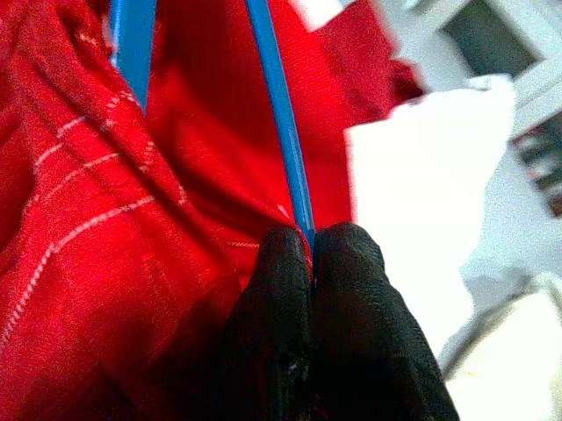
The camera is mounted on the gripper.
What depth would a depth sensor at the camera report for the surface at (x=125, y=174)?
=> Approximately 0.076 m
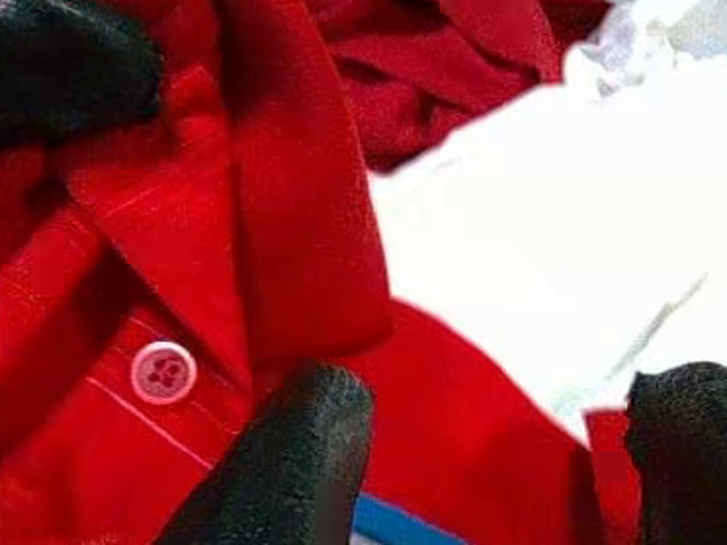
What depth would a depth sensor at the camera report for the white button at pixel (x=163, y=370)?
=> Approximately 0.149 m
